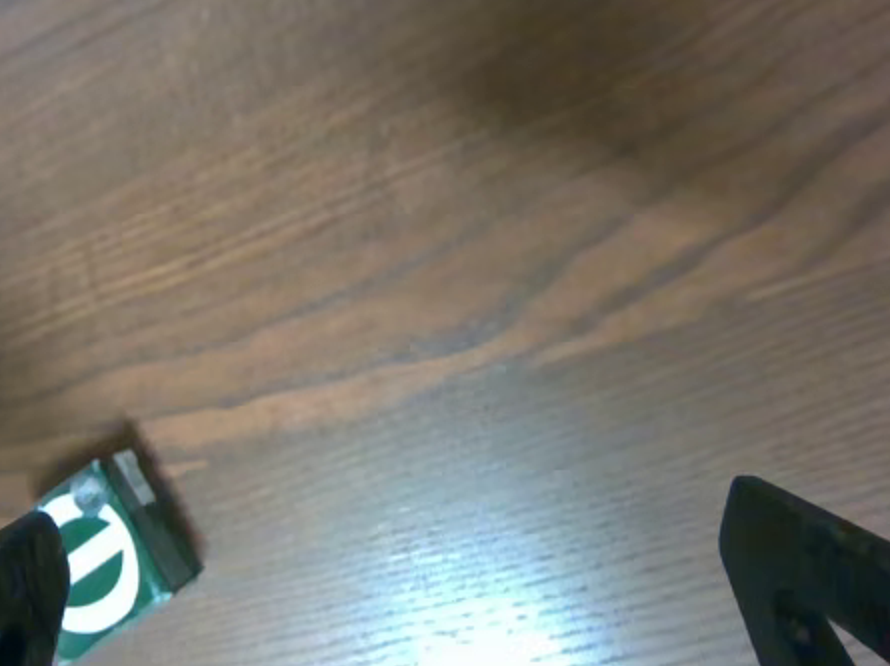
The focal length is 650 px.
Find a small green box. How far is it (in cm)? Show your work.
Pixel: (131, 559)
Opposite edges: (52, 490), (136, 619)
Size in the image = √((136 − 52)² + (619 − 490)²) = 154 px
Real size ≈ 6.3 cm
Distance = focal length × real size ÷ size in the image = 650 × 6.3 ÷ 154 = 26.6 cm
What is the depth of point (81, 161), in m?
0.29
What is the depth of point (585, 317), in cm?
23.3
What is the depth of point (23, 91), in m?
0.30
